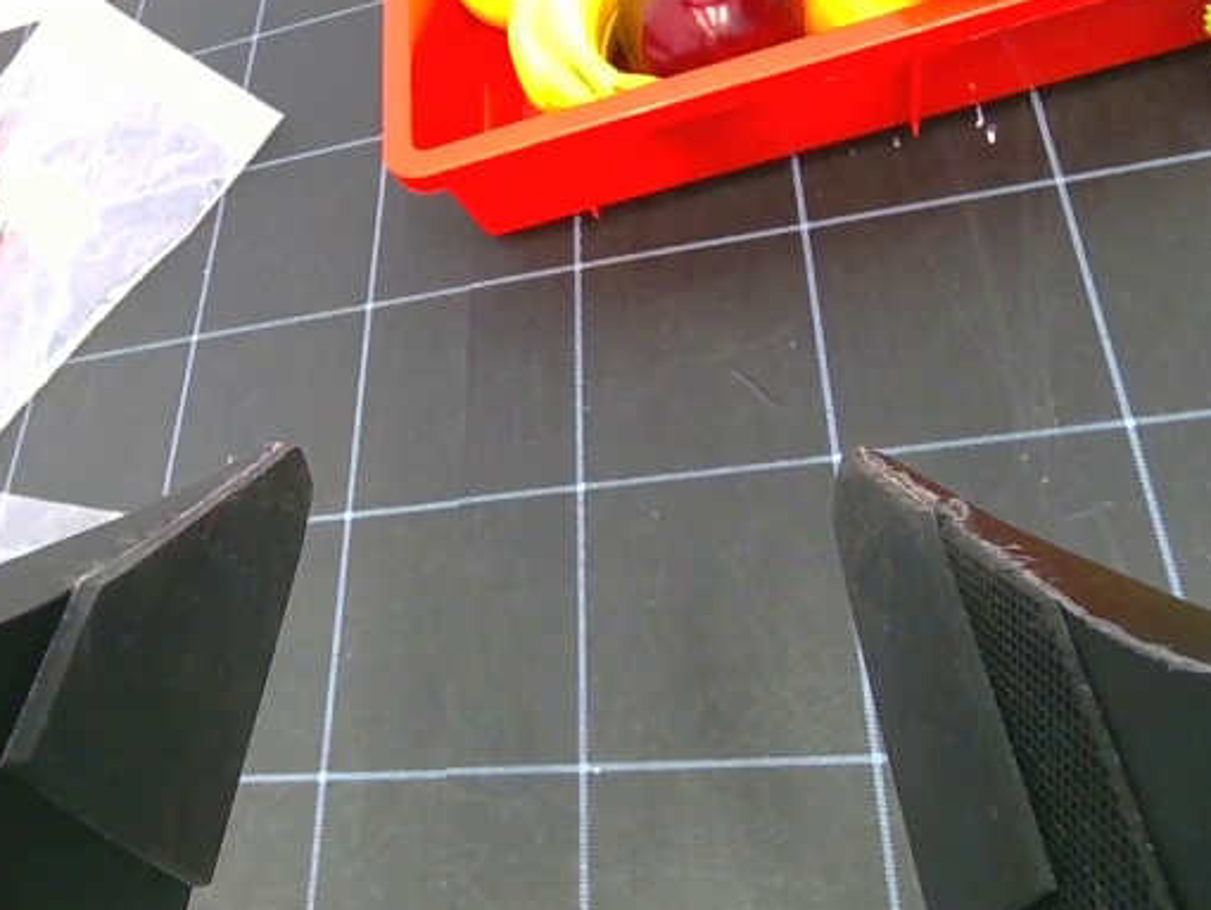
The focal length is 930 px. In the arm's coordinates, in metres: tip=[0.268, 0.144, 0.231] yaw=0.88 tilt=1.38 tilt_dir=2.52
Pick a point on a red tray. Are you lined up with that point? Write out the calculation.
Red tray: at (1098, 10)
Spot straight below the gripper: (777, 689)
Gap right in the image ≈ 0.153 m
Gap up in the image ≈ 0.233 m
Image right, in the arm's axes = (cos(yaw), sin(yaw)) = (cos(0.88), sin(0.88)) = (0.637, 0.771)
Image up, in the arm's axes = (-sin(yaw), cos(yaw)) = (-0.771, 0.637)
Move = gap right · image right + gap up · image up = 0.153 · (0.637, 0.771) + 0.233 · (-0.771, 0.637) = (-0.082, 0.266) m
New position = tip + move = (0.268, 0.144) + (-0.082, 0.266) = (0.186, 0.410) m
Distance to move = √((-0.082)² + 0.266²) = 0.278 m
Lined up (within 0.02 m)? 0.278 ≥ 0.02, so no
